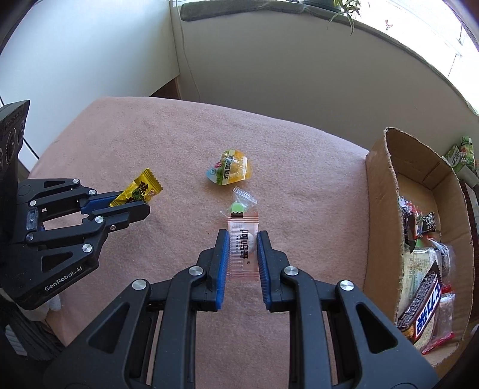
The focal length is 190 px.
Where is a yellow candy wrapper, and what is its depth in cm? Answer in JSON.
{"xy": [233, 168], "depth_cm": 18.2}
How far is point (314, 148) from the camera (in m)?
0.217
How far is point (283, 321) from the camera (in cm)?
11.8
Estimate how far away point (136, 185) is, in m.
0.136
